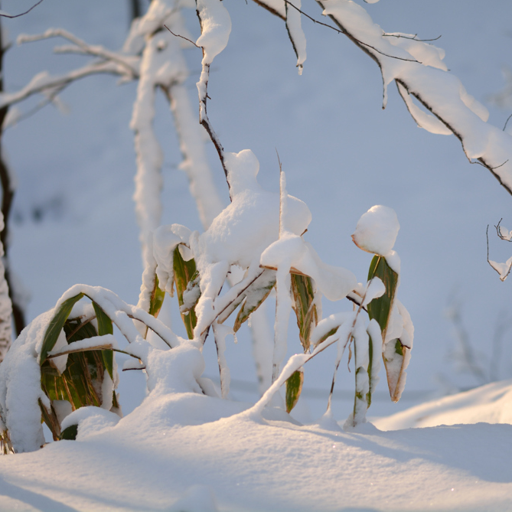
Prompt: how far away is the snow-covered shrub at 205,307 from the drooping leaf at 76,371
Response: 31.5 centimeters

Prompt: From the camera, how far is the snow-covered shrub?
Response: 102.0 centimeters

